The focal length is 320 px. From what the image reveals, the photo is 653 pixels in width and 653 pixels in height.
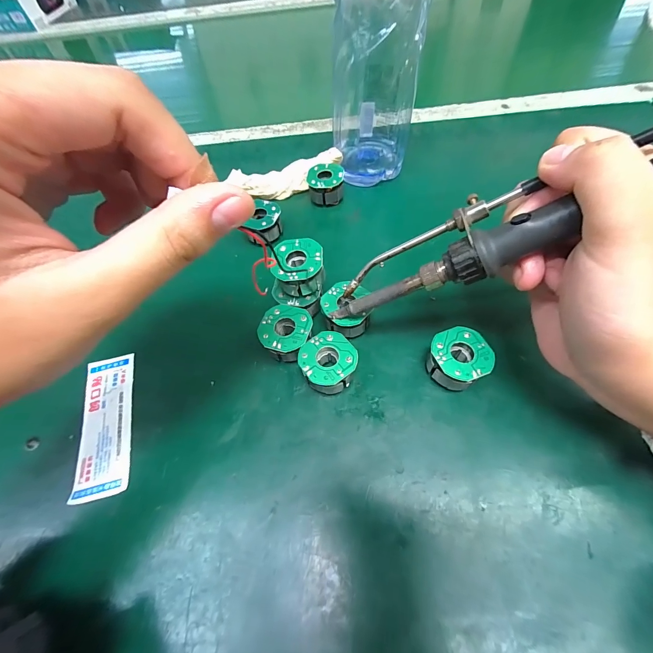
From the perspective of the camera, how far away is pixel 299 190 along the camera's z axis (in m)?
0.277

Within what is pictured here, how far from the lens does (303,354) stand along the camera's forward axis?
0.174 metres

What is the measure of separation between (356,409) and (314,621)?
0.300 ft

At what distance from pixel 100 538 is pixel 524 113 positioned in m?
0.477

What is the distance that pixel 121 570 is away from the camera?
147mm

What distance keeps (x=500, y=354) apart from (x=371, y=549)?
125mm

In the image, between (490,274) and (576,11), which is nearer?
(490,274)

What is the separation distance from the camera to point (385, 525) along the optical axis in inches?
5.87

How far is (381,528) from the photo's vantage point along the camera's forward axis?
14.8cm

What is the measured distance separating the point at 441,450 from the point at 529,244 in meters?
0.106

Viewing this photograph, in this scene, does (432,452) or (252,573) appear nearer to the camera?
(252,573)

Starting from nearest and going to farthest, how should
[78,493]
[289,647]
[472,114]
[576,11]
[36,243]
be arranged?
[36,243], [289,647], [78,493], [472,114], [576,11]

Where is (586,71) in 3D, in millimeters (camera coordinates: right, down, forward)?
(575, -566, 702)

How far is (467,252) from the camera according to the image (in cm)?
13.6

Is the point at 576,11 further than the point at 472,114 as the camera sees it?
Yes

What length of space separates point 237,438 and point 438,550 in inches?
4.41

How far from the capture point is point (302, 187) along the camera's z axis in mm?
276

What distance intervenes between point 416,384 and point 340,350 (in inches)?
1.95

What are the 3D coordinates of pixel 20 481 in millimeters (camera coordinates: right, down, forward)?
(-165, 84, 171)

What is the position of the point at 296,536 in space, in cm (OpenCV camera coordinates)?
(-1.4, 9.8, 14.9)

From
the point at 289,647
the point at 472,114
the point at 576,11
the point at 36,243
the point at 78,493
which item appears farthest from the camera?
the point at 576,11

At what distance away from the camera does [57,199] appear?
0.115m

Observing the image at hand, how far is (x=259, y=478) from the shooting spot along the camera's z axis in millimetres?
162
